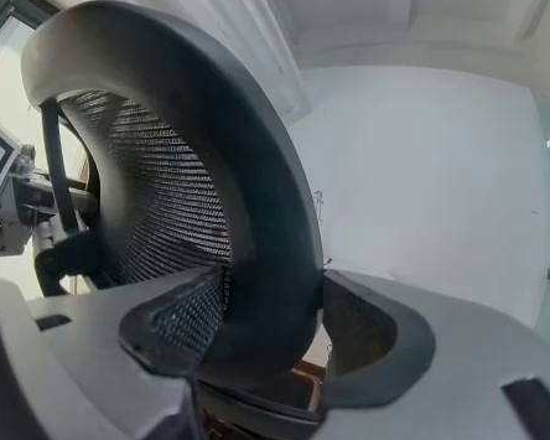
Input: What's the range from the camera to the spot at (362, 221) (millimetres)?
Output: 1126 millimetres or so.
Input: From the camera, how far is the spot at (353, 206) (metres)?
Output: It's roughly 1.154 metres from the lens.
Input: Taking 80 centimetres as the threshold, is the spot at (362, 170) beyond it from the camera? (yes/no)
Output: yes
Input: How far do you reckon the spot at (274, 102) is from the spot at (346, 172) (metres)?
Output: Estimated: 0.788 metres.
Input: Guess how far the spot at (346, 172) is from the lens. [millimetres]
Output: I'd estimate 1183 millimetres.
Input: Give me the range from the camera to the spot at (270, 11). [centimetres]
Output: Its depth is about 54.6 centimetres.
